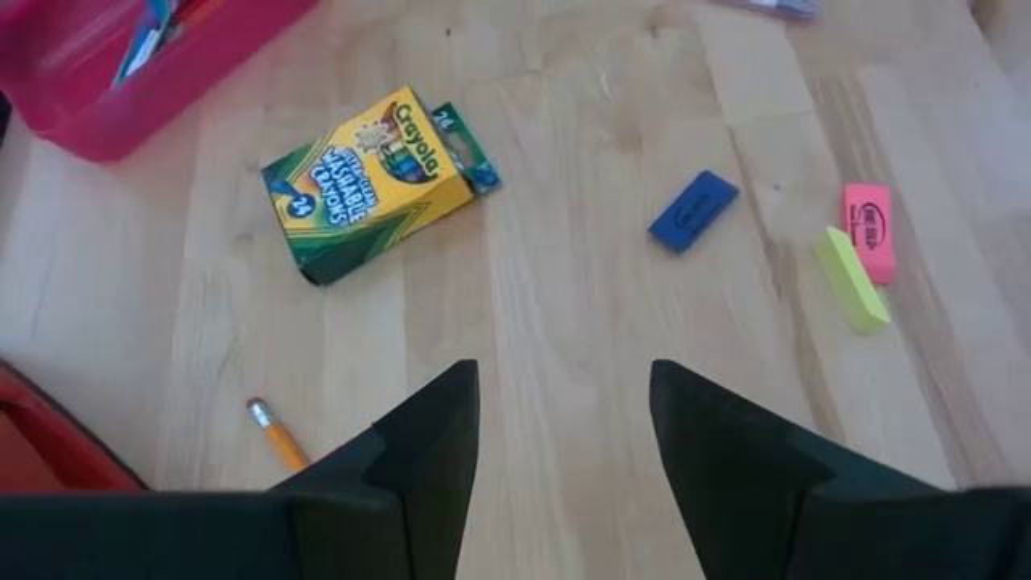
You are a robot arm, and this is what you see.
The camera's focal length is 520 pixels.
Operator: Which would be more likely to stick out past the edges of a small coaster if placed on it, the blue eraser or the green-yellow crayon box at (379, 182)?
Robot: the green-yellow crayon box
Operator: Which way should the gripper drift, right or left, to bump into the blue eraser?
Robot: right
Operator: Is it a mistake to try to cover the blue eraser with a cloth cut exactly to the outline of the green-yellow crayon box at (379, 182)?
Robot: no
